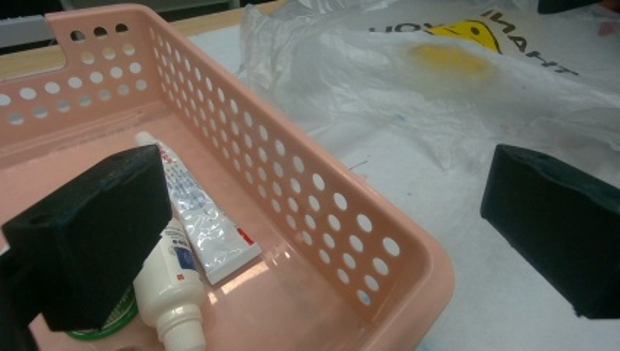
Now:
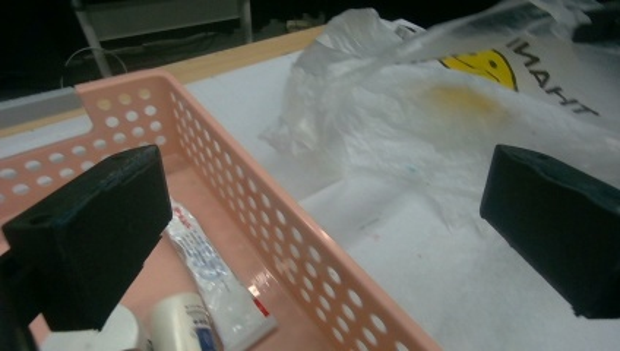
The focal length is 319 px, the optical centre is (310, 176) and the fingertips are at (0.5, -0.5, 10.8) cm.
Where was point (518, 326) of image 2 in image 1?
[508, 256]
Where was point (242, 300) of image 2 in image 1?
[225, 229]
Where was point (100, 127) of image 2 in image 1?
[74, 64]
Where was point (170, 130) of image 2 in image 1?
[151, 74]
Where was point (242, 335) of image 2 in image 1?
[224, 261]
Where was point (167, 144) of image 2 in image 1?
[148, 89]
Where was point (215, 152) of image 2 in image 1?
[207, 93]
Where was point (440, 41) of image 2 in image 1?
out of view
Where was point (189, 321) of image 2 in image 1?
[168, 240]
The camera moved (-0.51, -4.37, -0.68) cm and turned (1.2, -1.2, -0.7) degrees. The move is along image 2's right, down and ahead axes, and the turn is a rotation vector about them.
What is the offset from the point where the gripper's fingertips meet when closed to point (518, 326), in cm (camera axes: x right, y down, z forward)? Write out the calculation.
Match in image 1: (508, 256)
Lens distortion: small
With the camera's turn undone = (508, 256) rotated by (-1.2, 1.2, 0.7) degrees = (517, 267)
Parallax in y = 267 - 326 = -59 px
Pixels from centre = 267 - 176 = 91 px
Depth = (focal length * move down - pixels from centre * move ahead) / parallax = (319 * (-4.37) - 91 * (-0.68)) / (-59) = (-1394.03 - (-61.88)) / (-59) = -1332.15 / (-59) = 22.6 cm
Right of the camera ≈ 15.0 cm
Down from the camera ≈ 10.8 cm
Offset = (right, down, depth) - fingertips = (15.0, 10.8, 22.6) - (0.5, -0.5, 10.8) = (14.5, 11.3, 11.8) cm
Between the fingers? no
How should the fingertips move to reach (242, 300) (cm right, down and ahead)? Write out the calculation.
Match in image 1: (225, 229)
Lens distortion: small
With the camera's turn undone = (225, 229) rotated by (-1.2, 1.2, 0.7) degrees = (231, 235)
Parallax in y = 235 - 300 = -65 px
Pixels from centre = 235 - 176 = 59 px
Depth = (focal length * move down - pixels from centre * move ahead) / parallax = (319 * (-4.37) - 59 * (-0.68)) / (-65) = (-1394.03 - (-40.12)) / (-65) = -1353.91 / (-65) = 20.8 cm
Right of the camera = (x - centre x) * depth / focal length = (242 - 310) * 20.8 / 319 = -4.4 cm
Down from the camera = (y - centre y) * depth / focal length = (300 - 176) * 20.8 / 319 = 8.1 cm
Offset = (right, down, depth) - fingertips = (-4.4, 8.1, 20.8) - (0.5, -0.5, 10.8) = (-4.9, 8.6, 10.0) cm
Between the fingers? no
